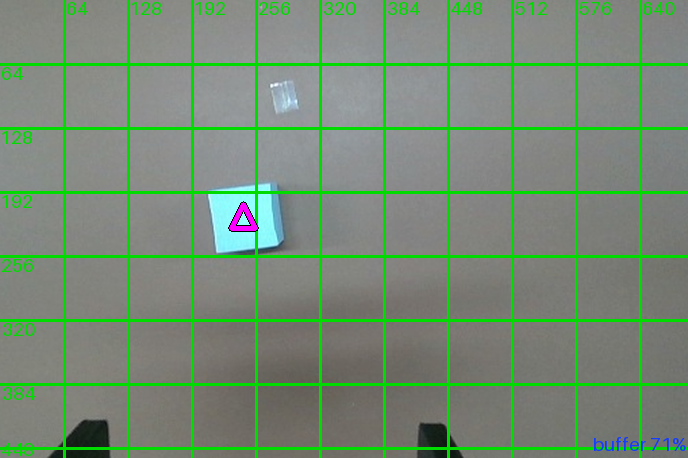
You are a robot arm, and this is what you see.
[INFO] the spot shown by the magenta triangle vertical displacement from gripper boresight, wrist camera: 5.0cm up
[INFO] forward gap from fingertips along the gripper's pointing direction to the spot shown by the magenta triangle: 34.0cm
